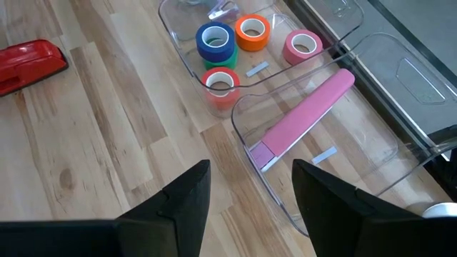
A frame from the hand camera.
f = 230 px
Quick check: fingertips to the pink stapler at (x=303, y=113), along the approach axis, how far?
19.1 centimetres.
If I wanted my jaws lined up with the pink stapler at (x=303, y=113), how far would I slide sideways?
Right 8.2 centimetres.
